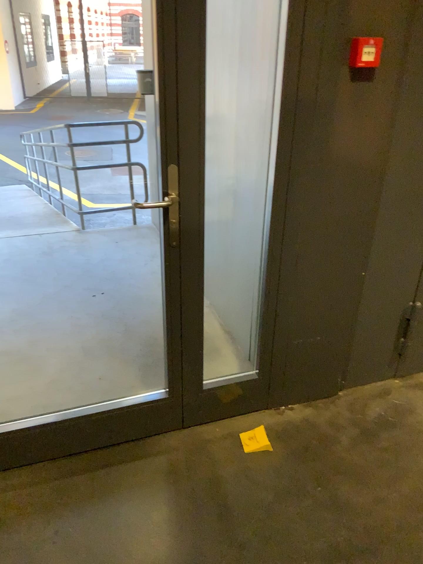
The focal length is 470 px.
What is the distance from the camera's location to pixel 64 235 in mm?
3861

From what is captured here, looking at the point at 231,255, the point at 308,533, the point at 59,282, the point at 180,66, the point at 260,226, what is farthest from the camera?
the point at 59,282

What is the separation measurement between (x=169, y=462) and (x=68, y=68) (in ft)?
9.24

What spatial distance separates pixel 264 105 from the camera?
5.97 ft

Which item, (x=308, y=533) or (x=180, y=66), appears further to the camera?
(x=308, y=533)

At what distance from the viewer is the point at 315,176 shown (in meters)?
1.71

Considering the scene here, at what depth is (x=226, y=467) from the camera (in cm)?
187

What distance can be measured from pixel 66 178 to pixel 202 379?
2.17 metres

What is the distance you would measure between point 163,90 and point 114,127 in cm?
237

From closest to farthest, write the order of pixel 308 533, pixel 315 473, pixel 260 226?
1. pixel 308 533
2. pixel 315 473
3. pixel 260 226

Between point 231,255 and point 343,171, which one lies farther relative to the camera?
point 231,255

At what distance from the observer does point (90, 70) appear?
11.1ft

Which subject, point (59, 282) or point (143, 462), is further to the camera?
point (59, 282)

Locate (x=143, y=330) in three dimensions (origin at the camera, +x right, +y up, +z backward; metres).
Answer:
(-0.39, -0.32, -2.72)

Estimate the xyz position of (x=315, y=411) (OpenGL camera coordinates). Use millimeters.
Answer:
(482, -628, -2160)

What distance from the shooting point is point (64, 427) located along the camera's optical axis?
1.84 meters

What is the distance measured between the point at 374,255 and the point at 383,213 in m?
0.19

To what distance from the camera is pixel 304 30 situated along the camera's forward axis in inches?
57.4

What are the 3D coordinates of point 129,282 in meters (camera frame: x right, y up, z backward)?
(-0.56, -0.04, -3.26)

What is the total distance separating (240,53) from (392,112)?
707 mm

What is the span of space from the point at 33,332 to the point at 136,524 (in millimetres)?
1406

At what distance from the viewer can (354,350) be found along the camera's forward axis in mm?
2236

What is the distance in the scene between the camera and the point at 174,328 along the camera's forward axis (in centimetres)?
181
